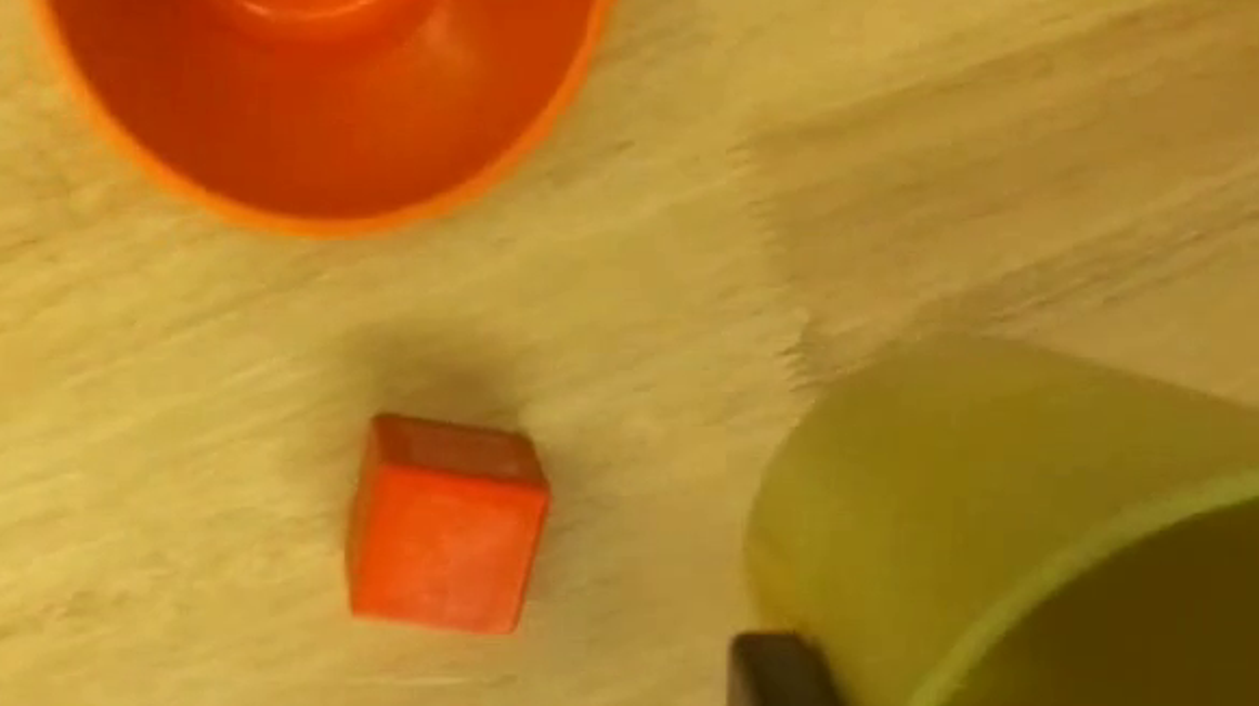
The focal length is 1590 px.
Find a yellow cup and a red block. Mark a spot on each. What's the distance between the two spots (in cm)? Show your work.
Yellow cup: at (995, 486), depth ≈ 15.4 cm
Red block: at (443, 531), depth ≈ 33.4 cm
Difference across the image ≈ 6.3 cm
Depth difference = 33.4 - 15.4 = 18.0 cm
Distance = √(difference across the image² + depth difference²) = √(6.3² + 18.0²) = 19.1 cm
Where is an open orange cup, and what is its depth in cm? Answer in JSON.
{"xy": [345, 72], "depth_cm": 28.4}
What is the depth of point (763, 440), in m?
0.369
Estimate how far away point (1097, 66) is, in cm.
33.9
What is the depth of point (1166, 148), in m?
0.350
